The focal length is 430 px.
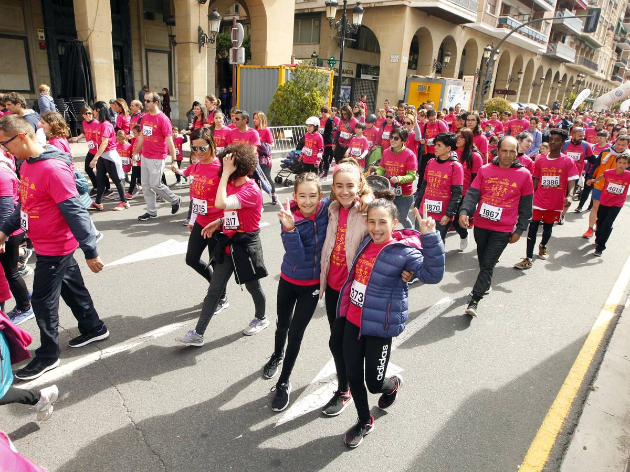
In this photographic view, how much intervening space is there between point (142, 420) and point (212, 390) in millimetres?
569

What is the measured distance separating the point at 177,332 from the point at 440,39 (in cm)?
3252

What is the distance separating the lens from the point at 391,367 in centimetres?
398

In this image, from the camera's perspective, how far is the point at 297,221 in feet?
10.3

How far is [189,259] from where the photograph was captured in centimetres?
437

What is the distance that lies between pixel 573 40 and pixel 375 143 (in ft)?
192

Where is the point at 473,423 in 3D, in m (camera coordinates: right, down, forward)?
(1.22, 1.45, 3.34)

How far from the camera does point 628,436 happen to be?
3.32 metres

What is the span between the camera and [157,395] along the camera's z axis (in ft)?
11.2

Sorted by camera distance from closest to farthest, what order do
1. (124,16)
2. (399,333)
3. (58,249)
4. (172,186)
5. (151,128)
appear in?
1. (399,333)
2. (58,249)
3. (151,128)
4. (172,186)
5. (124,16)

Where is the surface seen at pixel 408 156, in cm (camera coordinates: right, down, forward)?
(132, -114, 611)

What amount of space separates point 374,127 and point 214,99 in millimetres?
4419

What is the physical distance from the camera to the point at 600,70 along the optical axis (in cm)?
7217

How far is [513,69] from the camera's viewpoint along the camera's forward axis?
45.2 meters

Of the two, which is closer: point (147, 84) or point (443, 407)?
point (443, 407)

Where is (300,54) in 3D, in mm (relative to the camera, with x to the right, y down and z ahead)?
(-1150, -13877, 32740)

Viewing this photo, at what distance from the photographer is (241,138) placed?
25.6 feet

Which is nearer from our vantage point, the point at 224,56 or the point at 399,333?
the point at 399,333

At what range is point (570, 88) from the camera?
63020 mm

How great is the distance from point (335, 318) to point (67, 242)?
2.28 metres

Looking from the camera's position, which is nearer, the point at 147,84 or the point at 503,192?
the point at 503,192

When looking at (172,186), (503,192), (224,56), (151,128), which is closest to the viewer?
(503,192)

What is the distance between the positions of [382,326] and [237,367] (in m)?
1.66
